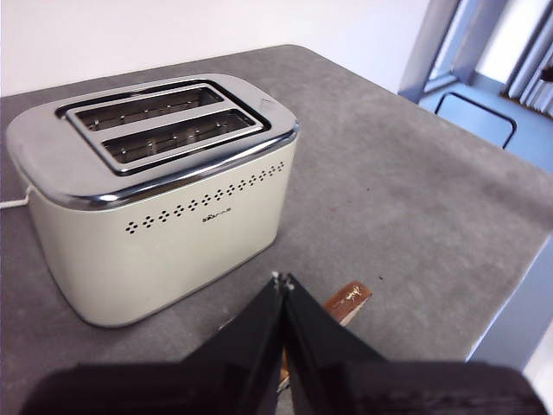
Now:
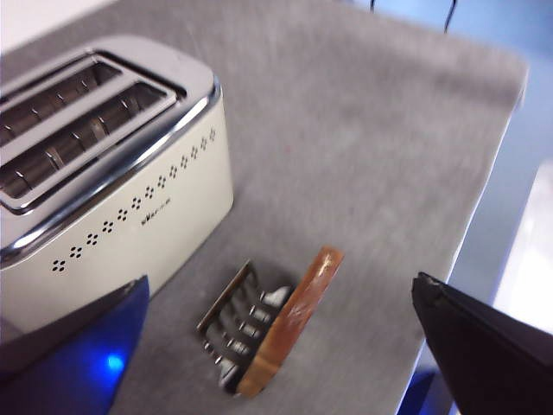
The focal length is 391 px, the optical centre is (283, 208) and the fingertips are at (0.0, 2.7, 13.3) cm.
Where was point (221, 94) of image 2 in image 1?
[296, 137]
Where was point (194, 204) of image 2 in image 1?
[246, 223]
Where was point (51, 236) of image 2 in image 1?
[135, 199]
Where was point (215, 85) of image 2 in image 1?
[294, 130]
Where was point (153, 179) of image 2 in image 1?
[225, 184]
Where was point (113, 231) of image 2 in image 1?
[181, 216]
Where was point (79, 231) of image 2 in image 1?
[157, 204]
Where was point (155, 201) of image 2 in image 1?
[220, 204]
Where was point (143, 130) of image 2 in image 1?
[229, 144]
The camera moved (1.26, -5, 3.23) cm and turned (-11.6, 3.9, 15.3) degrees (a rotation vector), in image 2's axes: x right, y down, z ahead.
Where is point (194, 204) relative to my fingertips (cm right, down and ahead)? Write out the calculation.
Match in image 1: (246, 223)
Lens distortion: small
Corrected for the turn = (246, 223) rotated by (11.6, -3.9, -15.3) degrees = (213, 157)
Parallax in y = 157 - 204 = -47 px
Pixels from centre = 157 - 208 = -51 px
Depth = (focal length * move down - pixels from centre * move ahead) / parallax = (391 * (-5) - (-51) * 3.23) / (-47) = (-1955 - (-164.73)) / (-47) = -1790.27 / (-47) = 38.1 cm
Right of the camera = (x - centre x) * depth / focal length = (194 - 283) * 38.1 / 391 = -8.7 cm
Down from the camera = (y - centre y) * depth / focal length = (204 - 208) * 38.1 / 391 = -0.4 cm
From the fingertips = (right, down, depth) - fingertips = (-8.7, -0.4, 38.1) - (0.0, 2.7, 13.3) = (-8.7, -3.1, 24.8) cm
Would the fingertips close on that exact spot? no
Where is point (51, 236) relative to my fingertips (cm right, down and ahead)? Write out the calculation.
Match in image 1: (135, 199)
Lens distortion: small
Corrected for the turn = (135, 199) rotated by (11.6, -3.9, -15.3) degrees = (94, 163)
Parallax in y = 163 - 236 = -73 px
Pixels from centre = 163 - 208 = -45 px
Depth = (focal length * move down - pixels from centre * move ahead) / parallax = (391 * (-5) - (-45) * 3.23) / (-73) = (-1955 - (-145.35)) / (-73) = -1809.65 / (-73) = 24.8 cm
Right of the camera ≈ -14.5 cm
Down from the camera ≈ 1.8 cm
From the fingertips = (right, down, depth) - fingertips = (-14.5, 1.8, 24.8) - (0.0, 2.7, 13.3) = (-14.5, -0.9, 11.5) cm
Would the fingertips close on that exact spot? no
